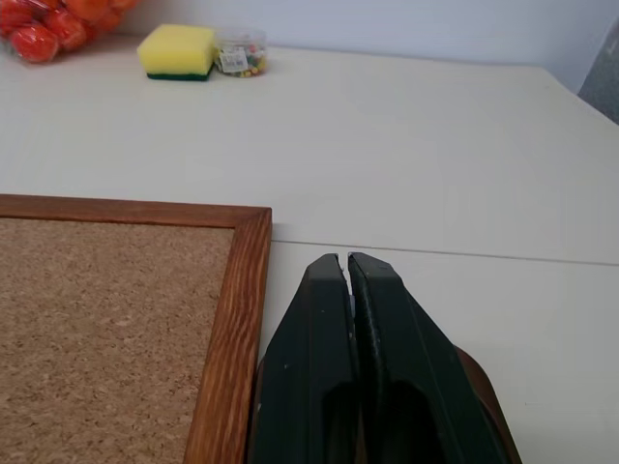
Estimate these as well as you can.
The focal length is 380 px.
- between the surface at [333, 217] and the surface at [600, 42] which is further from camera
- the surface at [600, 42]
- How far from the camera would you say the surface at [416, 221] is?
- about 24.0 cm
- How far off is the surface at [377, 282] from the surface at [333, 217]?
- about 16.1 cm
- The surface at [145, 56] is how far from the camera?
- about 38.3 cm
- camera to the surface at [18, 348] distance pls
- about 14.2 cm
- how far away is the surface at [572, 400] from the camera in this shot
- about 15.0 cm
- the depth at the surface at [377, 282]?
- about 7.7 cm
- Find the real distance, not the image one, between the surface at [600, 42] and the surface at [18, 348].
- about 73.8 cm
